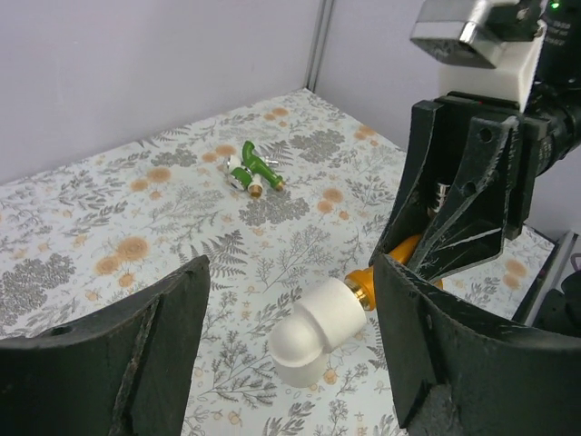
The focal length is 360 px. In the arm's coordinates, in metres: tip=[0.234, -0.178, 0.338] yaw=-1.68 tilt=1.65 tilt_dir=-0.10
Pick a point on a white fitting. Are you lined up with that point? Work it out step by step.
White fitting: at (328, 317)
Where the gripper would land if lowered straight down: (272, 351)
Gap right in the image: about 0.030 m
Gap up in the image: about 0.012 m
Image right, in the arm's axes = (cos(yaw), sin(yaw)) = (cos(-1.68), sin(-1.68)) = (-0.109, -0.994)
Image up, in the arm's axes = (-sin(yaw), cos(yaw)) = (0.994, -0.109)
Move = gap right * image right + gap up * image up = 0.030 * (-0.109, -0.994) + 0.012 * (0.994, -0.109) = (0.009, -0.031) m
Target = tip + move = (0.234, -0.178) + (0.009, -0.031) = (0.243, -0.209) m
Length of the move = sqrt(0.009^2 + (-0.031)^2) = 0.032 m
Lined up (within 0.02 m)? 0.032 >= 0.02, so no
